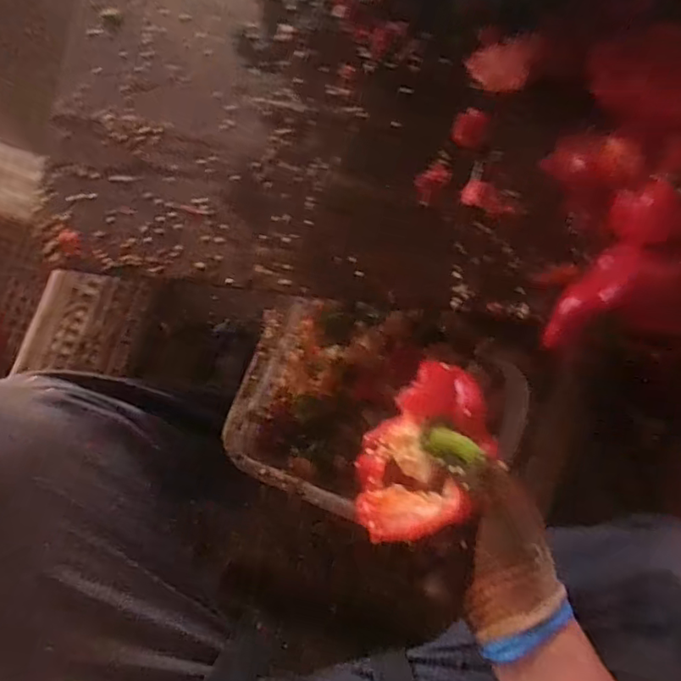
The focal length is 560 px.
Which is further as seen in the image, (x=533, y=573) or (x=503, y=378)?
(x=503, y=378)

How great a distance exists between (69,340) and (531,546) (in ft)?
1.968

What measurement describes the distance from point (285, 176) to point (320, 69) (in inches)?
4.86

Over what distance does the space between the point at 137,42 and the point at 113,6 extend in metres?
0.050

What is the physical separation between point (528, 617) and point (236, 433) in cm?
35.3

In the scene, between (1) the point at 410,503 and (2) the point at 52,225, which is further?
(2) the point at 52,225

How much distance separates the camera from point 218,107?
580 mm

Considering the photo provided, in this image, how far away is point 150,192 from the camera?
1.846 ft

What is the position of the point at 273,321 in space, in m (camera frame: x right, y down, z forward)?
(-0.077, -0.022, 0.635)

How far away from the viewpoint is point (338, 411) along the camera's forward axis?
0.703 m

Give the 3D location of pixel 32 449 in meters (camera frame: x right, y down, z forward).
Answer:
(-0.241, 0.085, 0.435)

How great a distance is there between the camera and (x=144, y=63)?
59.0cm

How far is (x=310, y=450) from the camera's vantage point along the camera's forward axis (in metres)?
0.700

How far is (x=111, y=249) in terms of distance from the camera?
0.554m

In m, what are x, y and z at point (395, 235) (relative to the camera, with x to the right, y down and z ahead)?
(0.072, -0.140, 0.737)

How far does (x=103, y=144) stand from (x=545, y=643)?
58.4cm

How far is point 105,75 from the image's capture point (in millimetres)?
585

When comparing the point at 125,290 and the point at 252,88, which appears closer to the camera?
the point at 252,88

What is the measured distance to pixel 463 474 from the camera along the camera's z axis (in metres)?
0.381

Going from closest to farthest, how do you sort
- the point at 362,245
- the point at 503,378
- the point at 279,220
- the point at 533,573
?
1. the point at 533,573
2. the point at 279,220
3. the point at 503,378
4. the point at 362,245

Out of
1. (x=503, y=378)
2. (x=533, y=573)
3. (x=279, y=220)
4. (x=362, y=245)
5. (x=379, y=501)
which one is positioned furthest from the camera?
(x=362, y=245)

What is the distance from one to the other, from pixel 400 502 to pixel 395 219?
1.427ft

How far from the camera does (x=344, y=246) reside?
29.11 inches
